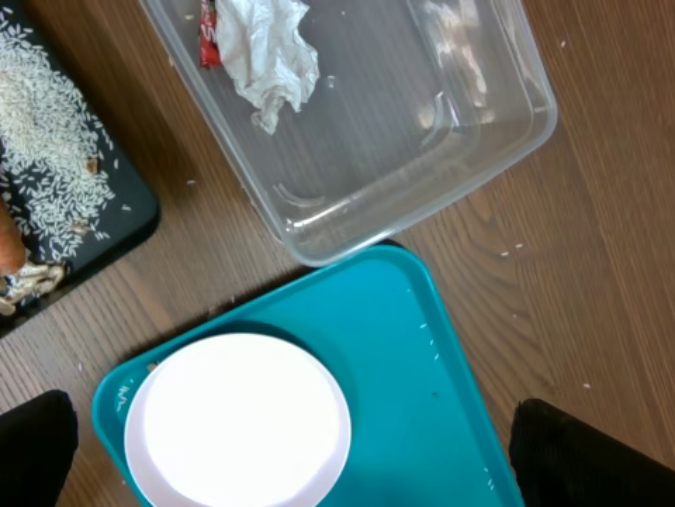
Taking depth into account, the point at (390, 335) and the point at (272, 280) are five inches apart.
The point at (429, 392) appears at a camera distance of seventeen inches.
As far as I can tell, the point at (294, 223) is fourteen inches from the camera.
The estimated depth of the point at (390, 335) from the camera is sixteen inches.
In this photo, of the point at (342, 341) and the point at (113, 28), the one closer to the camera is the point at (113, 28).
The straight-line distance between the point at (429, 392) and the point at (342, 341) is four inches.
Of the point at (498, 424) and the point at (272, 280), the lower depth value goes to the point at (272, 280).
